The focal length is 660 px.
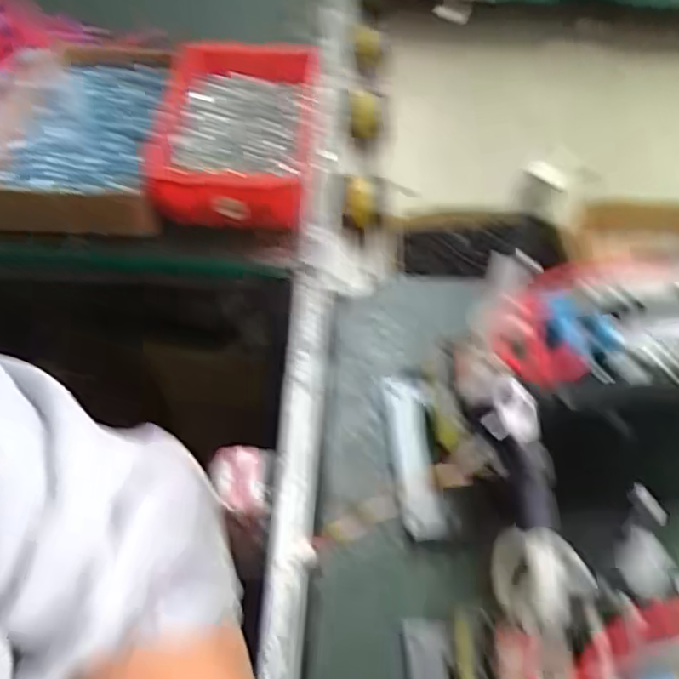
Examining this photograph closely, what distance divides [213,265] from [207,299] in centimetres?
42.1

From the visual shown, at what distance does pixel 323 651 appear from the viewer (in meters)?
0.37

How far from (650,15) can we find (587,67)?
0.11 m

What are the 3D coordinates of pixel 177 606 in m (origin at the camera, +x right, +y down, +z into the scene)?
(-0.069, 0.113, 0.279)

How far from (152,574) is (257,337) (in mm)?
737

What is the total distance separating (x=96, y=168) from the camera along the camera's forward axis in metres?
0.59

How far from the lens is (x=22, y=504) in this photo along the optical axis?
0.25 meters

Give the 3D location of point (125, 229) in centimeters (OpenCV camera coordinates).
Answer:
(-18.6, -9.6, 57.1)

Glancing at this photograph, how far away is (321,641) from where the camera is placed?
1.222 ft

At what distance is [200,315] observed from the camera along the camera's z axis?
99.6 centimetres

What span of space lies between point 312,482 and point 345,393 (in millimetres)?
72

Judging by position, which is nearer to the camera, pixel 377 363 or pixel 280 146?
pixel 377 363

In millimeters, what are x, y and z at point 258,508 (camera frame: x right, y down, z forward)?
(-55, 114, 445)

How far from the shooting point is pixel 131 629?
0.27 m

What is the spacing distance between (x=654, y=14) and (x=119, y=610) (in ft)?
3.25

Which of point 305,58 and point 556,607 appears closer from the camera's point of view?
point 556,607

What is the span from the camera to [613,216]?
63.9 centimetres

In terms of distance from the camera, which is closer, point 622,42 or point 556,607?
point 556,607

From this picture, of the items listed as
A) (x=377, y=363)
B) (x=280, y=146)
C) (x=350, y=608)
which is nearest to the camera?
(x=350, y=608)

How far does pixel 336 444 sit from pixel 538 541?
18.4 centimetres

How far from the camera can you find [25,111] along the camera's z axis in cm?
59.1

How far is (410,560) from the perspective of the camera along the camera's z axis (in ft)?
1.32

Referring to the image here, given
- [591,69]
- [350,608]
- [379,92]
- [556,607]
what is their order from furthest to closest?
1. [591,69]
2. [379,92]
3. [350,608]
4. [556,607]
